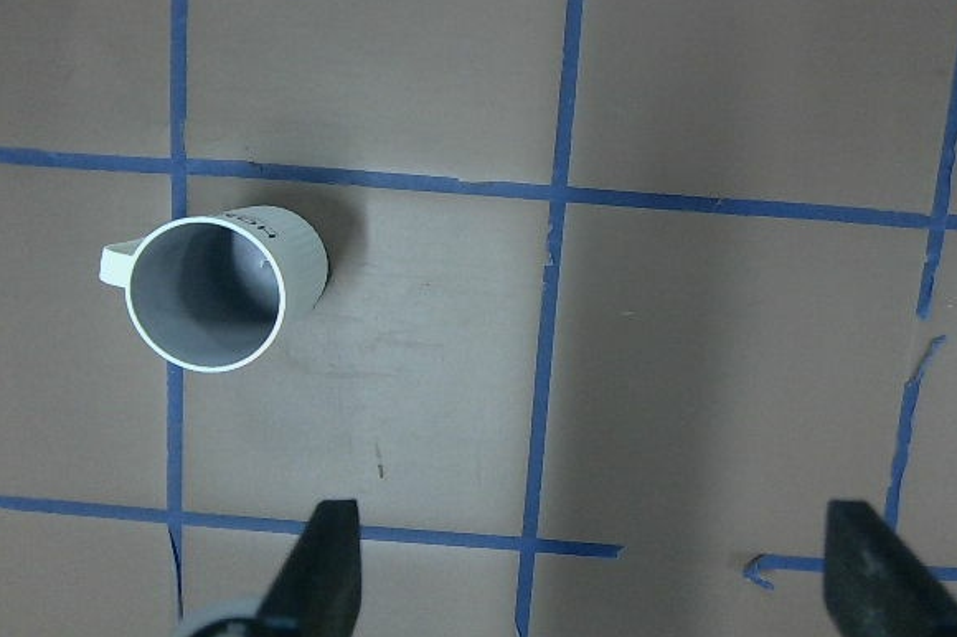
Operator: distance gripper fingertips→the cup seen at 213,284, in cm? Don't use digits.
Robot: Thirty-eight centimetres
